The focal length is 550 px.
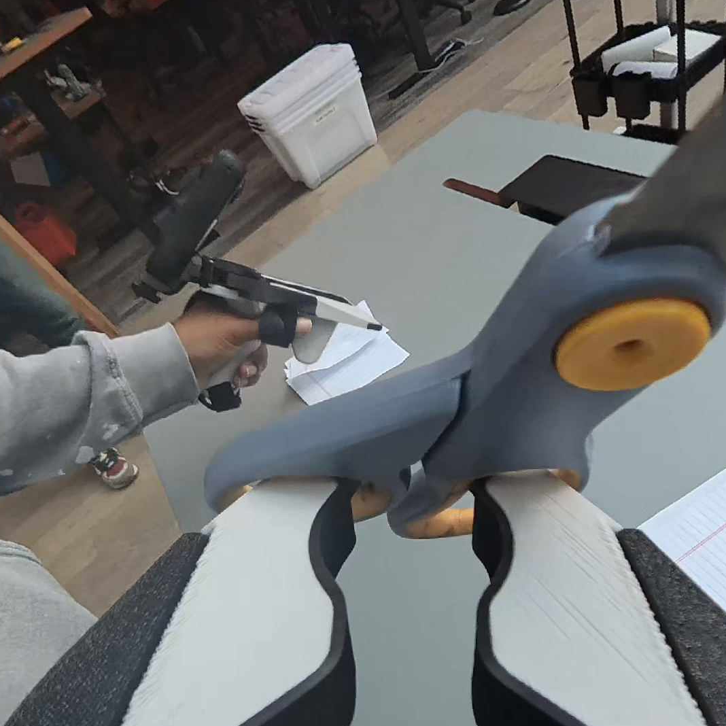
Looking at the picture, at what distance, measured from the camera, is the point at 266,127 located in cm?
307.2

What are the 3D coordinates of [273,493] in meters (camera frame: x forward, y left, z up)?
(0.102, 0.016, -0.026)

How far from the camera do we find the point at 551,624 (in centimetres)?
6.9

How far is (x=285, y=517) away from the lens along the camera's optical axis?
9.5cm

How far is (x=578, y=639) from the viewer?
6.6cm

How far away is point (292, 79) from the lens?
309.5 cm

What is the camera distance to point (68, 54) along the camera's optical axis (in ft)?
13.767

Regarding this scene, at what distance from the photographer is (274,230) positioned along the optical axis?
3.089 meters

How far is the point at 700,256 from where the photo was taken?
0.217 ft

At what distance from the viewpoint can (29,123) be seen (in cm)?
421.4
